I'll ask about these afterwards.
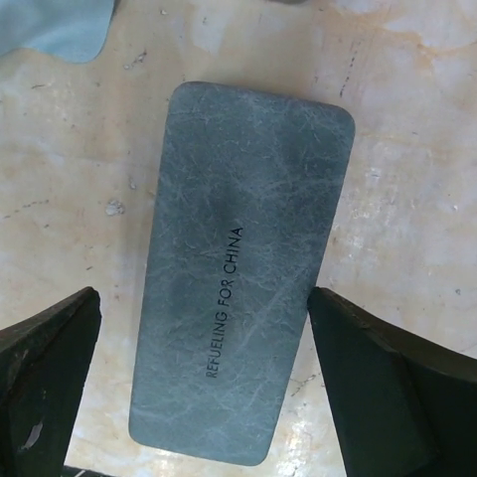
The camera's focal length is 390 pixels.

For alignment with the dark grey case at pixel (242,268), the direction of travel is right.
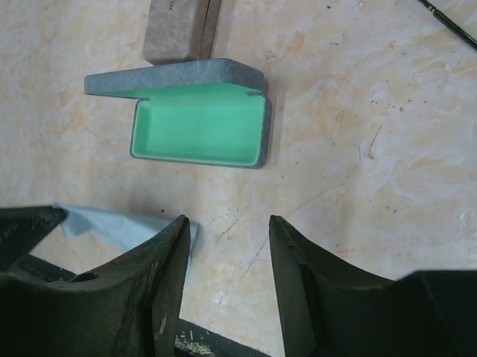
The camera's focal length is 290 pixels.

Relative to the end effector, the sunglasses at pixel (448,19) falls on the right.
